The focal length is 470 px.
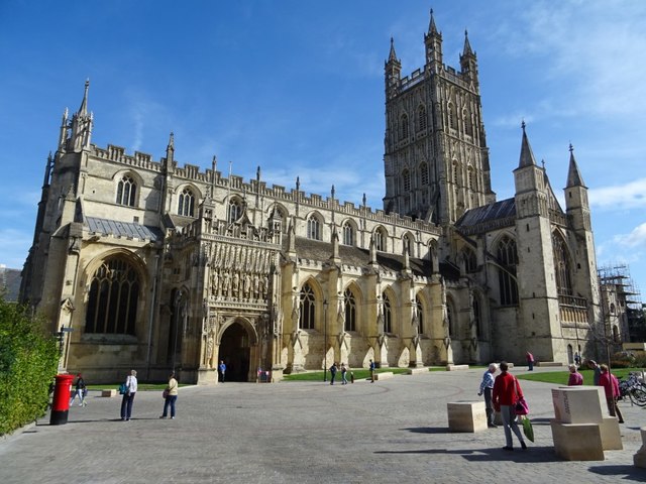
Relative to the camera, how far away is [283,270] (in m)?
35.5

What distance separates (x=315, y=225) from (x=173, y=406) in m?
32.7

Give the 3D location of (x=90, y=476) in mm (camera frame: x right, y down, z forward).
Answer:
(-3805, 3838, 7730)

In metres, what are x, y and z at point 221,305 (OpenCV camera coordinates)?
(-6.28, 3.91, 29.27)

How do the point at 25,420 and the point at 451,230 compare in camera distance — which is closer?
the point at 25,420

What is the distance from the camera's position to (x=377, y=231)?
2019 inches

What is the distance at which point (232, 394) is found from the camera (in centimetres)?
2188

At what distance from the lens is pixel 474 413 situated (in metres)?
11.8

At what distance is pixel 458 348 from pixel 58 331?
34.3 metres

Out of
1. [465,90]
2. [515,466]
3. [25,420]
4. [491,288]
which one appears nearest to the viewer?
[515,466]

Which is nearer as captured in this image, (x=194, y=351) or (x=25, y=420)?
(x=25, y=420)

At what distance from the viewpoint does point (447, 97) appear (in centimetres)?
6222

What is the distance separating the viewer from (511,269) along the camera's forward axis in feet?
162

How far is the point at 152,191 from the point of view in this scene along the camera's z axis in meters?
36.2

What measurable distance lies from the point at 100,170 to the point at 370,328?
79.3 feet

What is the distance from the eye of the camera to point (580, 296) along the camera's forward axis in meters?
49.6

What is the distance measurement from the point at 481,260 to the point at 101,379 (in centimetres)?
3841

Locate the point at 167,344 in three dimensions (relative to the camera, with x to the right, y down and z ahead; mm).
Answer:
(-10221, 6715, 30984)

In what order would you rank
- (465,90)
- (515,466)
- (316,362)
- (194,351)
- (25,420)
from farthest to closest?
(465,90)
(316,362)
(194,351)
(25,420)
(515,466)

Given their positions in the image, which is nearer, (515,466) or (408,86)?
(515,466)

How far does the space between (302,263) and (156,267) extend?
10.7m

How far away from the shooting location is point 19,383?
11.2m

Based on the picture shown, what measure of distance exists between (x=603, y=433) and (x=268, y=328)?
23106 mm
